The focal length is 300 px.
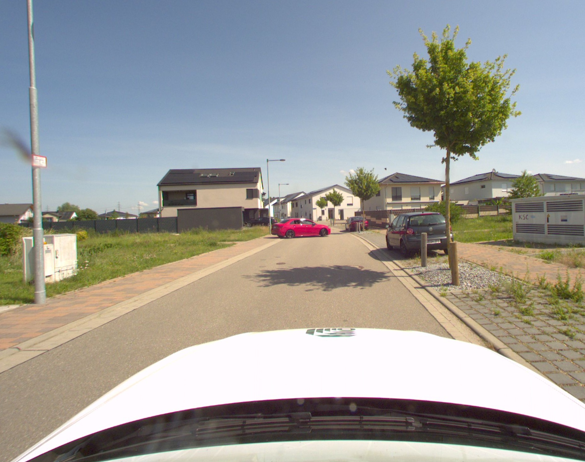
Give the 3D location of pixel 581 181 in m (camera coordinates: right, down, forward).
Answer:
(53.31, -8.93, 49.81)

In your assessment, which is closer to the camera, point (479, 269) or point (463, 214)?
point (479, 269)

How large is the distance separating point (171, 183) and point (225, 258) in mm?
36502

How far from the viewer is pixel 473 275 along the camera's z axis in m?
6.06

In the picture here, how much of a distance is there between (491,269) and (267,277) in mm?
5358

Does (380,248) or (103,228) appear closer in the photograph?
(380,248)

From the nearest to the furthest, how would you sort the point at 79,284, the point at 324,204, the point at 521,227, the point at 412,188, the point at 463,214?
the point at 79,284 < the point at 521,227 < the point at 463,214 < the point at 412,188 < the point at 324,204

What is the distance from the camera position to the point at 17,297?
20.6 feet

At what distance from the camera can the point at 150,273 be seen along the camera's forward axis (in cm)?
869

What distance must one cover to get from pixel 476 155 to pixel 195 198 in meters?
44.5

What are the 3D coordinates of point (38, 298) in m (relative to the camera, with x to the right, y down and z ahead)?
(-4.56, 1.19, 6.17)

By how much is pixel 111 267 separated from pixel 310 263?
221 inches

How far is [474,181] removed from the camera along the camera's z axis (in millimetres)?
48048

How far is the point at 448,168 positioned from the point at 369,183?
18939 millimetres

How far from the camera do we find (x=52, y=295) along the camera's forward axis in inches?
254

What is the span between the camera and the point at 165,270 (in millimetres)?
9150

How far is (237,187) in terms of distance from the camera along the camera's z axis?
44063mm

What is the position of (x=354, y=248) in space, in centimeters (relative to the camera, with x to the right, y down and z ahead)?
(288, 77, 1364)

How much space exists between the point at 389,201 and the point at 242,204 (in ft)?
71.7

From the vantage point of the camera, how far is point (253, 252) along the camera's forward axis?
13.0m

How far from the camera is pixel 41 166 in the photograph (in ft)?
19.6

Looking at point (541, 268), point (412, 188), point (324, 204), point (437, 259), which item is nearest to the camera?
point (541, 268)

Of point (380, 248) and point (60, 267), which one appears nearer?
point (60, 267)
